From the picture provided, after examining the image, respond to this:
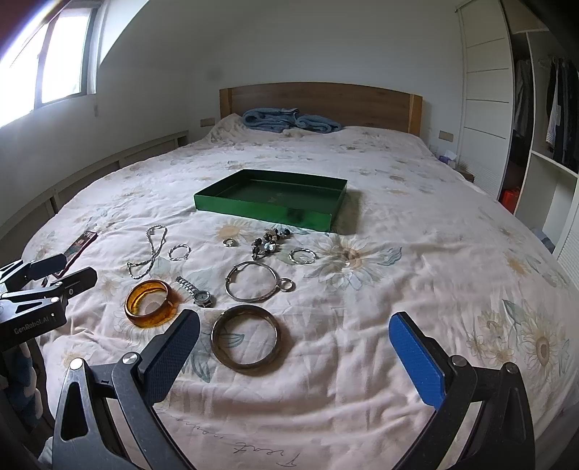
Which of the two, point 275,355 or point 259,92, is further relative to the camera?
point 259,92

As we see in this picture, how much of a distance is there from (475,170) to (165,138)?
285.9 centimetres

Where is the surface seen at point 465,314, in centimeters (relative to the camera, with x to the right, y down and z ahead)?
(22.4, 8.9, 22.1)

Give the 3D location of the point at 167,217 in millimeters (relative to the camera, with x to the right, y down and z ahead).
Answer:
(-281, -64, 435)

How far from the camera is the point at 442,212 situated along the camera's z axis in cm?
46.0

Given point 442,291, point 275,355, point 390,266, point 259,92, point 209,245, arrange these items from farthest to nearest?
point 259,92, point 209,245, point 390,266, point 442,291, point 275,355

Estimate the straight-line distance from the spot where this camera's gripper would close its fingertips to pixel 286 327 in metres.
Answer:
0.110

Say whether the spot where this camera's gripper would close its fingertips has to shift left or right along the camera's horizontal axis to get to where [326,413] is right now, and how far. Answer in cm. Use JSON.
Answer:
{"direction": "right", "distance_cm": 2.6}

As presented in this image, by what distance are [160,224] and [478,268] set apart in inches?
24.50

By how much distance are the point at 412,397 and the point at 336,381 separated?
78 millimetres

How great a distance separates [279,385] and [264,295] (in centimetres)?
11.5

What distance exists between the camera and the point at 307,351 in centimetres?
20.4

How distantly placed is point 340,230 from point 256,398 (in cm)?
29.9

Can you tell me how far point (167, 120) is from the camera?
163.1cm

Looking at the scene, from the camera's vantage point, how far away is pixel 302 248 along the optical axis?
34.6 centimetres

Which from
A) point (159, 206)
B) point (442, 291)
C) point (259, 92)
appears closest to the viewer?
point (442, 291)

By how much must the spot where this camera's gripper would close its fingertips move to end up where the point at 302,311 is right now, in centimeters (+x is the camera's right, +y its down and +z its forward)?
(0.7, 3.6, 11.5)

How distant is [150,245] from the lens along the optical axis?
35.0cm

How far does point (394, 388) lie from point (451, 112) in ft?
7.721

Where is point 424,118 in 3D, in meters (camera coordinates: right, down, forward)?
(1.196, -1.188, 1.556)

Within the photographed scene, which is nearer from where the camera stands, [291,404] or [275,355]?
[291,404]

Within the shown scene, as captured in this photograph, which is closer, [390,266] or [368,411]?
[368,411]

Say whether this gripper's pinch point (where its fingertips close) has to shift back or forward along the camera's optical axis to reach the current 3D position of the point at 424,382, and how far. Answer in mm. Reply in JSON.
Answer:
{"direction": "back", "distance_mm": 66}

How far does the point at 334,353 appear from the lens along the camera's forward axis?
0.661ft

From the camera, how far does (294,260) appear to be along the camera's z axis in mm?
321

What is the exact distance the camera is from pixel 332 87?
5.049 feet

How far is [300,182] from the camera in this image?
0.576 metres
